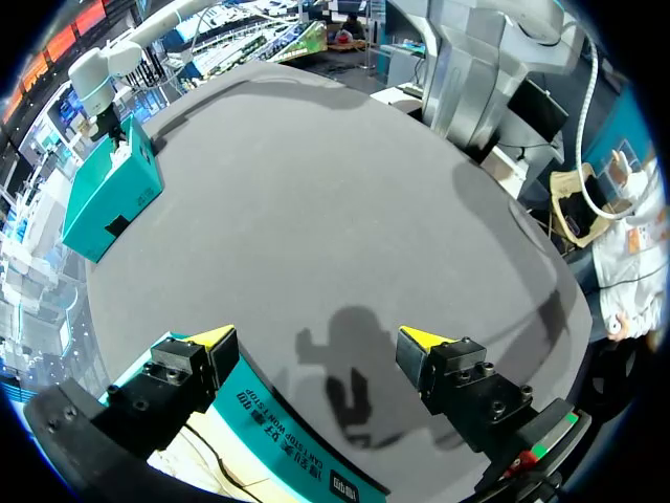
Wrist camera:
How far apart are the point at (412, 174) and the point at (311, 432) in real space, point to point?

47.5 cm

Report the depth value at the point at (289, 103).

51.6 cm

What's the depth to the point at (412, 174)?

39.6 cm

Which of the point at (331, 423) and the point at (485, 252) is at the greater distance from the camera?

The point at (485, 252)

